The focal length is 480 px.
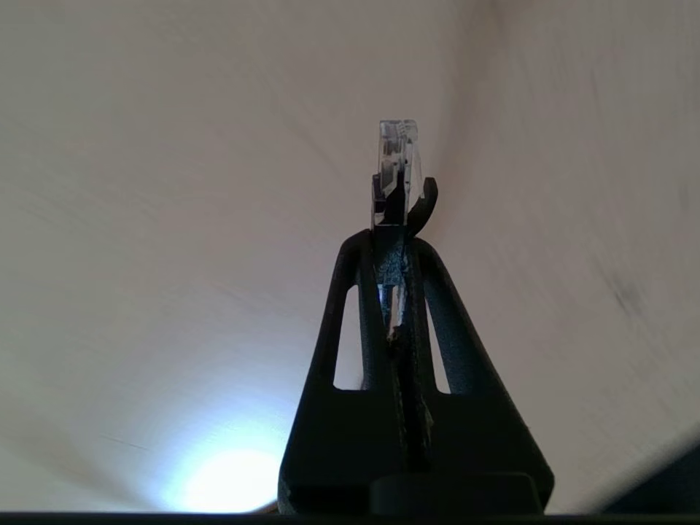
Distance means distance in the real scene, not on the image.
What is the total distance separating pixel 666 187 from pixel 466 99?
0.069 metres

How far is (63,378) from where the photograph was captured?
8.87 inches

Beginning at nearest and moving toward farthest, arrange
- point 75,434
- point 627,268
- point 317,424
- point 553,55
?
point 317,424 < point 553,55 < point 627,268 < point 75,434

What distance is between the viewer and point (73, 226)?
0.185 metres

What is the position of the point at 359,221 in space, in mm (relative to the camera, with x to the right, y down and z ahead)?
(3, -15, 170)

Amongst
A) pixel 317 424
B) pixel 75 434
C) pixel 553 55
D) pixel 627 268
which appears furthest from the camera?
pixel 75 434

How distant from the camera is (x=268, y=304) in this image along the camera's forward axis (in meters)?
0.191

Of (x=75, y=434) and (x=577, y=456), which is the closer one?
(x=577, y=456)

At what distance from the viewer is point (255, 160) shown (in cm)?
16.4

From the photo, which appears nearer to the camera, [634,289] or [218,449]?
[634,289]

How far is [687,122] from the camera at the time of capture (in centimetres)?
14.1

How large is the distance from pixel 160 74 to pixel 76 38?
2.9 centimetres

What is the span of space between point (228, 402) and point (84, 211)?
4.03 inches

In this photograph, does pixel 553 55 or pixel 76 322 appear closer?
pixel 553 55

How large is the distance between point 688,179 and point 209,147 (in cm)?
15.5

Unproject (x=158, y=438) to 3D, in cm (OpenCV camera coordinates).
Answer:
(-9.6, 8.9, 23.5)

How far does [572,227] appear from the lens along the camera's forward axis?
160mm

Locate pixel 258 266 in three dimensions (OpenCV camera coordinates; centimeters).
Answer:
(-3.6, 0.2, 18.3)

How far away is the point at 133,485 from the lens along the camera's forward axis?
0.833 ft

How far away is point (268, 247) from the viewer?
179 millimetres

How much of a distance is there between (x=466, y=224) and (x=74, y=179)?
14.4cm

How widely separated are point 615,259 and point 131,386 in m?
0.211

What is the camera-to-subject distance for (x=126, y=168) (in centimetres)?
17.1
